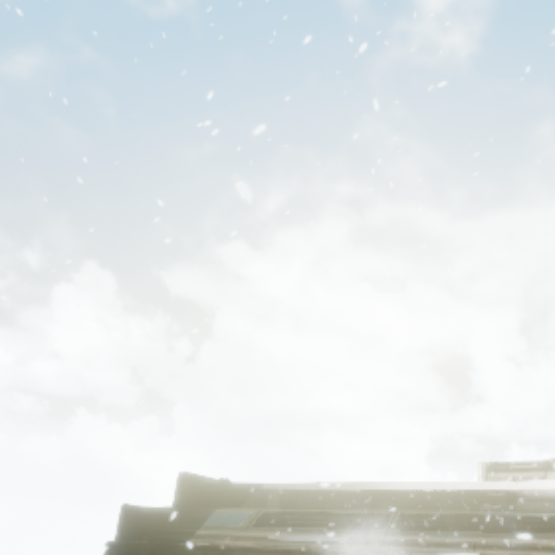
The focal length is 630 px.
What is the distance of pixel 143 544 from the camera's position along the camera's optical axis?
15171 mm

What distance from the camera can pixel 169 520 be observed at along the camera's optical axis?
52.8ft

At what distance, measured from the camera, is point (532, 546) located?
35.0 ft

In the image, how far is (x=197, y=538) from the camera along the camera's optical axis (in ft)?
48.8

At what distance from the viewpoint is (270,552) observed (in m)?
13.2

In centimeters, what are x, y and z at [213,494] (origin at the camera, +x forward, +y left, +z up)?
(1801, 169, -642)

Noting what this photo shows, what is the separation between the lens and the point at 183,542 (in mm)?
14926

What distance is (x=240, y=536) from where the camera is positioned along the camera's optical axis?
1431cm

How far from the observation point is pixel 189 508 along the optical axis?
16.3 metres

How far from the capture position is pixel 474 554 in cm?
1020
